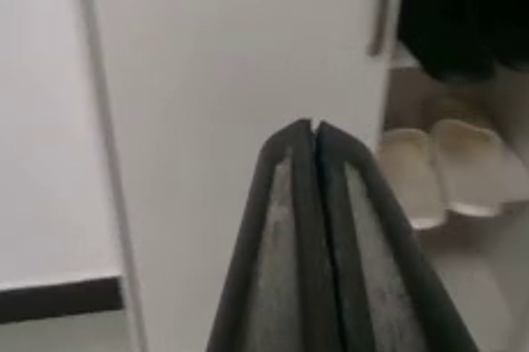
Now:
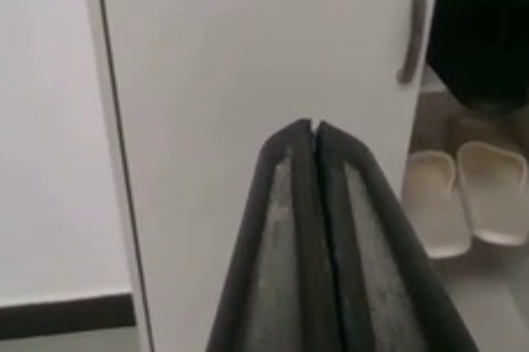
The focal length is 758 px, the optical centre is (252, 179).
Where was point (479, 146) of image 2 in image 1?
[454, 123]
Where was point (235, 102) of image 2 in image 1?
[214, 76]
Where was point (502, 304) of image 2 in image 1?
[480, 279]
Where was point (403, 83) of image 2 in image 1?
[372, 56]
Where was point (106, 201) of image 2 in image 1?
[94, 184]
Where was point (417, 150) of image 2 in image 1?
[393, 127]
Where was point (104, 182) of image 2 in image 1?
[91, 166]
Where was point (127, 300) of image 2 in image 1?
[115, 283]
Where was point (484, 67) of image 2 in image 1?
[453, 44]
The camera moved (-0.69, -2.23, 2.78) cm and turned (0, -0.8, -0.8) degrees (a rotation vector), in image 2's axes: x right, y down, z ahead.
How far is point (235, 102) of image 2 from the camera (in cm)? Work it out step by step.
Same point in image 1: (214, 76)
Lens distortion: small
Without the rotation = (214, 76) rotated by (0, 0.8, 0.8) degrees = (226, 76)
Shift in y = 76 - 102 = -26 px
Pixels from centre = 76 - 179 = -103 px
Depth = (focal length * move down - pixels from centre * move ahead) / shift = (758 * (-2.23) - (-103) * 2.78) / (-26) = (-1690.34 - (-286.34)) / (-26) = -1404 / (-26) = 54.0 cm
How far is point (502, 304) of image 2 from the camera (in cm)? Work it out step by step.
Same point in image 1: (480, 279)
Lens distortion: small
Without the rotation = (480, 279) rotated by (0, 0.8, 0.8) degrees = (490, 283)
Shift in y = 283 - 304 = -21 px
Pixels from centre = 283 - 179 = 104 px
Depth = (focal length * move down - pixels from centre * move ahead) / shift = (758 * (-2.23) - 104 * 2.78) / (-21) = (-1690.34 - 289.12) / (-21) = -1979.46 / (-21) = 94.3 cm
